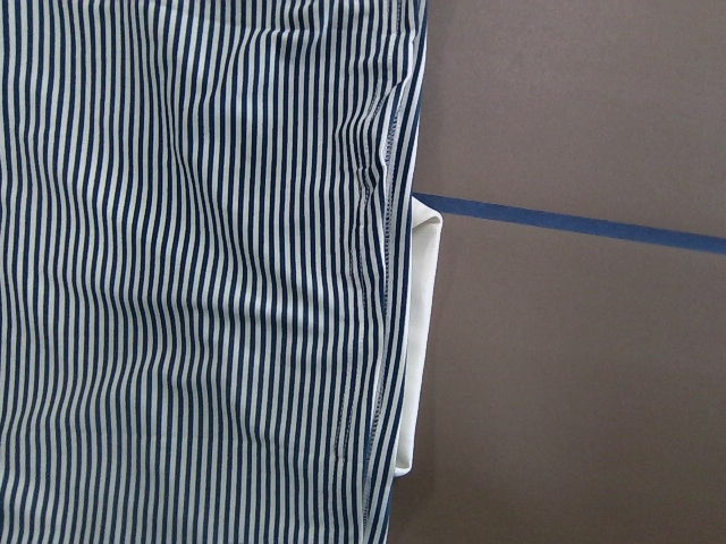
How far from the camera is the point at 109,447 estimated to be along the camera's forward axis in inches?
12.55

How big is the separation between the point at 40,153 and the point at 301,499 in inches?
10.32

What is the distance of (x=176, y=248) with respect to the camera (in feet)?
1.03

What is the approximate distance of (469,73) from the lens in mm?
323

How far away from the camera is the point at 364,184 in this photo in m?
0.30

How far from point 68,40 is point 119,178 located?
0.09m

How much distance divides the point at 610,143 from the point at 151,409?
324 mm

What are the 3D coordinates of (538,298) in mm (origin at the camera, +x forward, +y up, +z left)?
(325, -18, -108)

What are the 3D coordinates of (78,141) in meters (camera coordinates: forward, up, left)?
(0.316, 0.078, 0.172)

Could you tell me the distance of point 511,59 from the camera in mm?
323

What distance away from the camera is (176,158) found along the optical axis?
0.31m

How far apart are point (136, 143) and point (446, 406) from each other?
25.0 centimetres

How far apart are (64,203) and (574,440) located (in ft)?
1.13

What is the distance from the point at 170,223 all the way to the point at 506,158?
8.24 inches

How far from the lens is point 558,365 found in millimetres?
326

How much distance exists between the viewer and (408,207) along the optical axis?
1.010 feet

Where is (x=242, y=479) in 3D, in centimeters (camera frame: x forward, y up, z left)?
(32.0, -12.8, 7.5)

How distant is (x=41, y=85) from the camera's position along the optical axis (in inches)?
12.41
